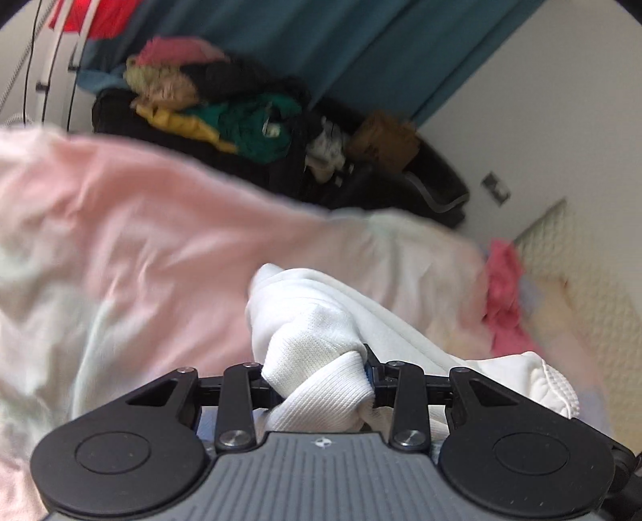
1. Camera-to-point at x=447, y=318 range, in millimetres?
546 mm.
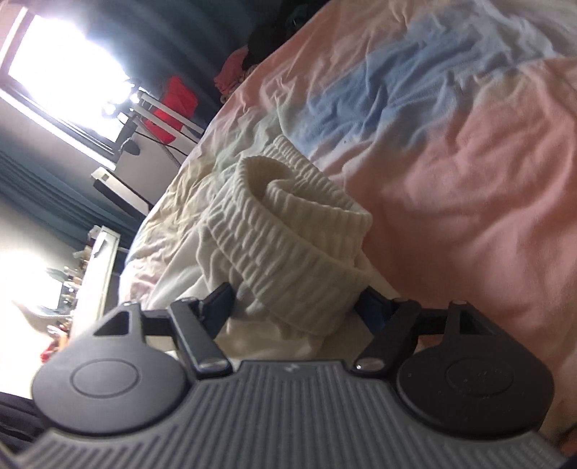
2. Camera-to-point at x=127, y=129 range, in millimetres?
1551 mm.
